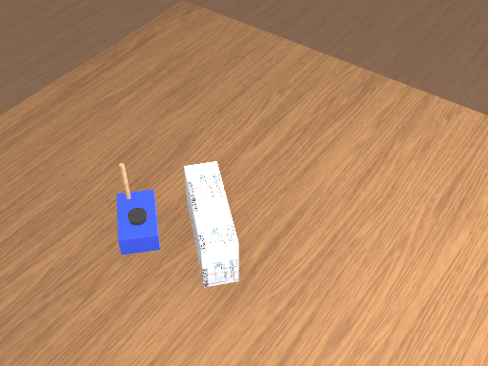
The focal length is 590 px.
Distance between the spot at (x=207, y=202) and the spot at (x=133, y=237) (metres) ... 0.102
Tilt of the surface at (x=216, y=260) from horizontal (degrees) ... 90
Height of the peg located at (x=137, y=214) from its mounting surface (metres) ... 0.006
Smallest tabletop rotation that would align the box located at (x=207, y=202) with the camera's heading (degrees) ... 12
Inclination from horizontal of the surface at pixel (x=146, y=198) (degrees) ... 0
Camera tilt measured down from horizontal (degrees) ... 46
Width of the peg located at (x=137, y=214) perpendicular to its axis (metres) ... 0.024
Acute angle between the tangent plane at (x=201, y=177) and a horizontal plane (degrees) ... 0
